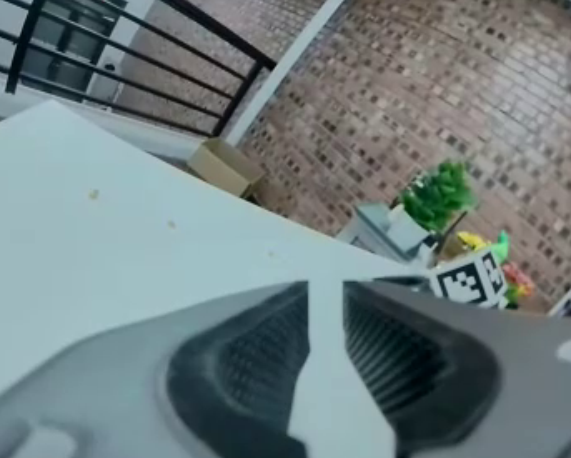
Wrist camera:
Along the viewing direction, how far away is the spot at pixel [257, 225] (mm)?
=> 382
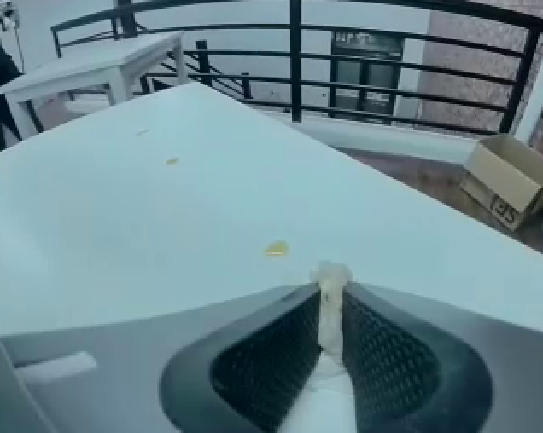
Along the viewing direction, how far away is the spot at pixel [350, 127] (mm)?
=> 1506
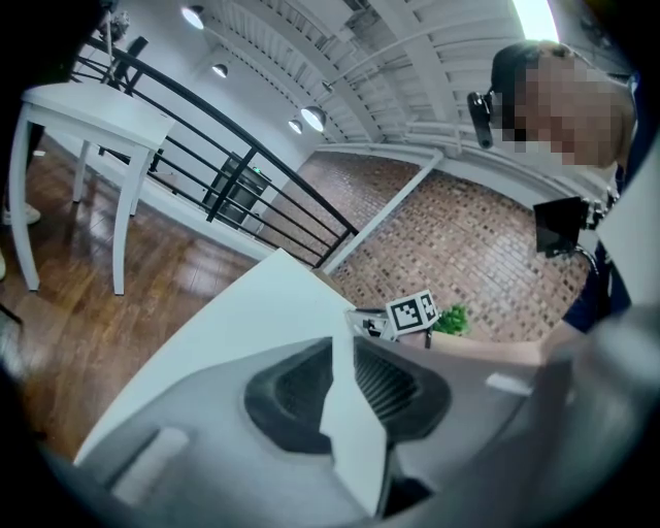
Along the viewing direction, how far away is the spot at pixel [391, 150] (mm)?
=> 2320
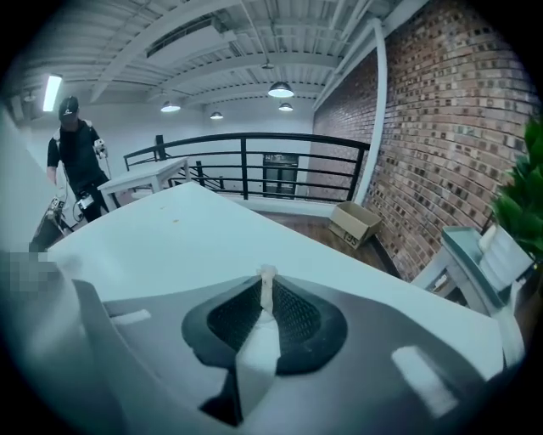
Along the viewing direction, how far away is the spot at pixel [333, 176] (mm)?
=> 2432
